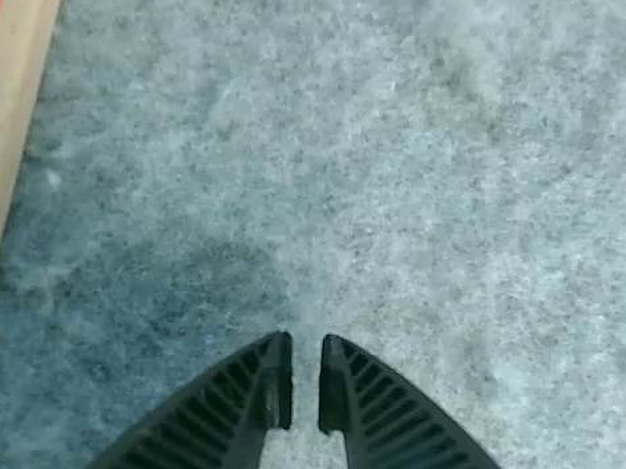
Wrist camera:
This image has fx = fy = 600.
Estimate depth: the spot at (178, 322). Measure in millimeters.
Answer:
I'd estimate 135 millimeters.
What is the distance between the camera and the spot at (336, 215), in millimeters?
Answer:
About 143 millimeters.
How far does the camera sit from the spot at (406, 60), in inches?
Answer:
Somewhere near 6.0 inches.
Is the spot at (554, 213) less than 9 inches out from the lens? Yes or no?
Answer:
yes
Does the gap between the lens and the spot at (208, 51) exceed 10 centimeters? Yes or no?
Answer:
yes
